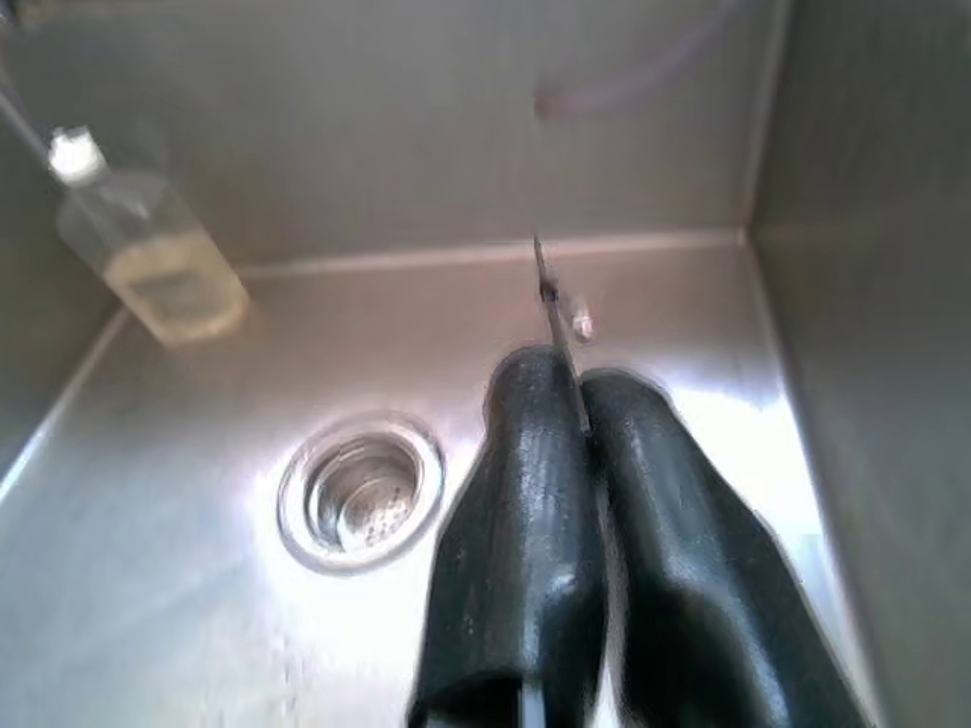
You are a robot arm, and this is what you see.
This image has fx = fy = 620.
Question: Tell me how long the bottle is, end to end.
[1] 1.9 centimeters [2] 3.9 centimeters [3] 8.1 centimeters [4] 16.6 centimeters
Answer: [4]

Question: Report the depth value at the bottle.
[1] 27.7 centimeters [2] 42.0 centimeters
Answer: [2]

